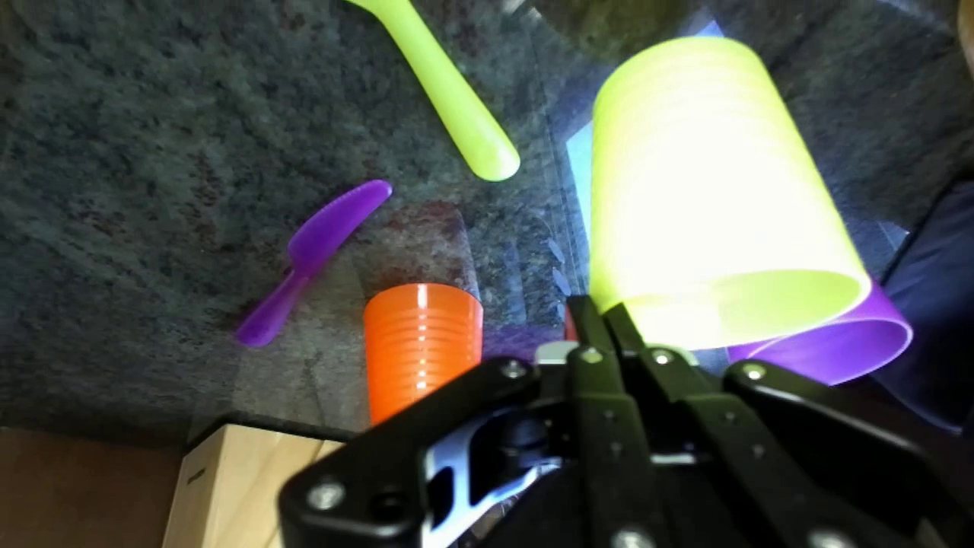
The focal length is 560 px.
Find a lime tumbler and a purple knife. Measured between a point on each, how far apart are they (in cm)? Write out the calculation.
Lime tumbler: pixel (708, 175), depth ≈ 14.4 cm
Purple knife: pixel (316, 243), depth ≈ 28.9 cm
Gap across the image ≈ 14.6 cm
Depth gap = 28.9 − 14.4 = 14.5 cm
Total distance = √(gap across the image² + depth gap²) = √(14.6² + 14.5²) = 20.6 cm
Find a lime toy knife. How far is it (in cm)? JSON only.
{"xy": [449, 94], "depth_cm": 21.7}
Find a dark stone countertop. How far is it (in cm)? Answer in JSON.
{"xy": [152, 145], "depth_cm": 23.5}
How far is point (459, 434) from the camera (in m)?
0.101
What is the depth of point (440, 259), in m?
0.314
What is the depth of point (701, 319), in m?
0.200
